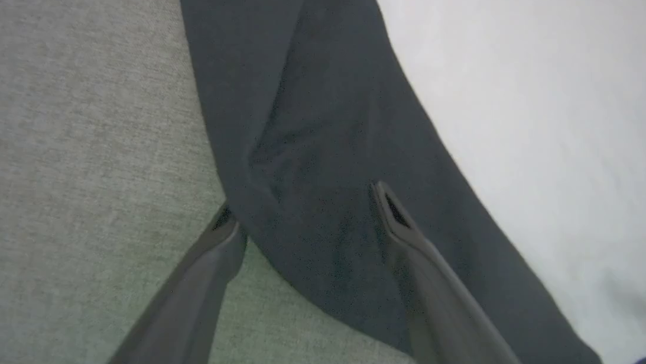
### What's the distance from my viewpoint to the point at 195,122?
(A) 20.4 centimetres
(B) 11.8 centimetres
(B) 11.8 centimetres

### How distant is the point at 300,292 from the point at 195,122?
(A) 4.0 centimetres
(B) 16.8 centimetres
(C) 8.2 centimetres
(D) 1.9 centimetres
(C) 8.2 centimetres

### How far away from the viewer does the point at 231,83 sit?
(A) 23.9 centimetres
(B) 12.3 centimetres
(B) 12.3 centimetres

